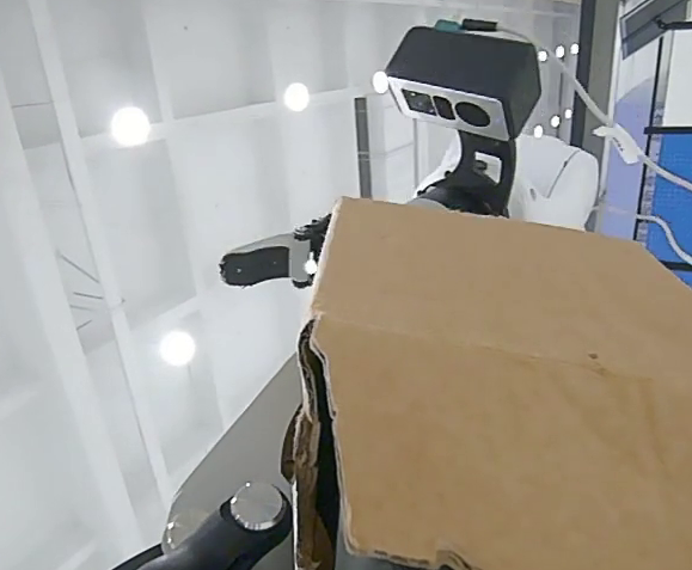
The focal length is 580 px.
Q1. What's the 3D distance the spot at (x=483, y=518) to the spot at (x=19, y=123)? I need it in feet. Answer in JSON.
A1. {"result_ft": 12}

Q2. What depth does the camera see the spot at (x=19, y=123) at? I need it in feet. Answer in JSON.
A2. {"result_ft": 10}

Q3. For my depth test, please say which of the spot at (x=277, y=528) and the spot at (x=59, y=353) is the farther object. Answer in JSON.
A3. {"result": "spot at (x=59, y=353)"}

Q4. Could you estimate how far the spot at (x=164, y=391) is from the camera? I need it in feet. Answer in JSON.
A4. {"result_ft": 13}

